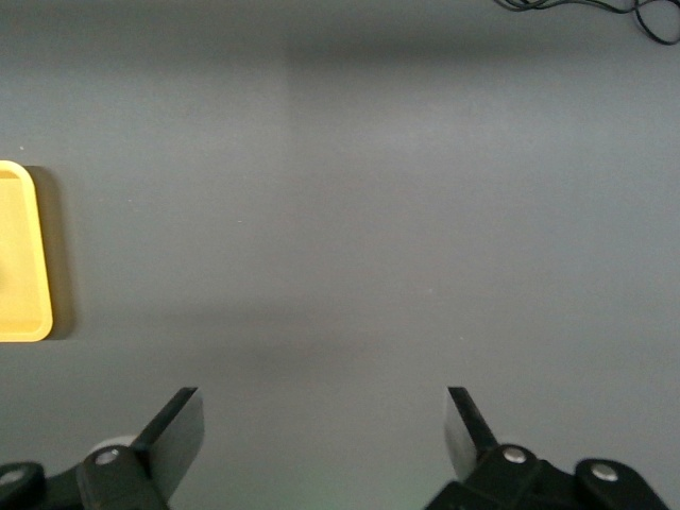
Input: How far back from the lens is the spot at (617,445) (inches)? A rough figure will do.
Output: 25 in
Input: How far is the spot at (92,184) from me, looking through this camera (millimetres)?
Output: 595 mm
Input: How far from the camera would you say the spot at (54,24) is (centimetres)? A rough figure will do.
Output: 56 cm
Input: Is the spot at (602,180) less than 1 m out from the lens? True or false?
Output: true
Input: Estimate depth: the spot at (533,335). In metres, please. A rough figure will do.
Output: 0.60 m
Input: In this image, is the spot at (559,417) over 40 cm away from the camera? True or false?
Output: true
